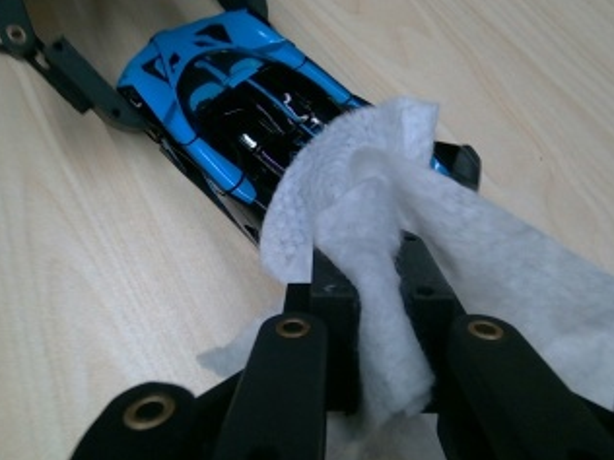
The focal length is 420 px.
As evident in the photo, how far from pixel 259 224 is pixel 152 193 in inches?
2.20

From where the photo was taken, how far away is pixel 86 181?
0.556ft

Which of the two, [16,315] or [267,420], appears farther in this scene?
[16,315]

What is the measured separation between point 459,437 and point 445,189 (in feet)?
0.210

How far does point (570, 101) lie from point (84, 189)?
0.688 feet

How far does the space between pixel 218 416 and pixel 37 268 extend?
0.125m

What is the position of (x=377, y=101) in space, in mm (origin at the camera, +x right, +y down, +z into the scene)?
(31, -57, 185)

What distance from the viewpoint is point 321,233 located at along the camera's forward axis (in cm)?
9.7

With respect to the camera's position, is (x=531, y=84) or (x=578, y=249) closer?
(x=578, y=249)

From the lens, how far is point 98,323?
0.146 metres

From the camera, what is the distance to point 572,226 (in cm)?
15.8

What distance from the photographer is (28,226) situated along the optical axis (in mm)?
162

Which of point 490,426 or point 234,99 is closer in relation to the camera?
point 490,426

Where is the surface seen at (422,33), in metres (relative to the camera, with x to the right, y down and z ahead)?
(0.056, -0.095, 0.202)

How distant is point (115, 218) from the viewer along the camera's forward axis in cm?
16.3

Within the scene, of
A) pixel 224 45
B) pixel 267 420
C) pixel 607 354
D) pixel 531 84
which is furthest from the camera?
pixel 531 84

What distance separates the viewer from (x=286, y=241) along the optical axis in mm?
117

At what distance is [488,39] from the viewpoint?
200 millimetres

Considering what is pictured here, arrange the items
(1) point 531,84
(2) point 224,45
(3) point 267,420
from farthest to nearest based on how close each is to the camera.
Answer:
1. (1) point 531,84
2. (2) point 224,45
3. (3) point 267,420

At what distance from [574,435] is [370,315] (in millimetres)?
38

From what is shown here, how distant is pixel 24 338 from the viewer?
0.473ft

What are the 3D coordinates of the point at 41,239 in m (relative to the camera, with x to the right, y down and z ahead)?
(-0.098, 0.004, 0.159)

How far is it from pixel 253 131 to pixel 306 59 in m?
0.042
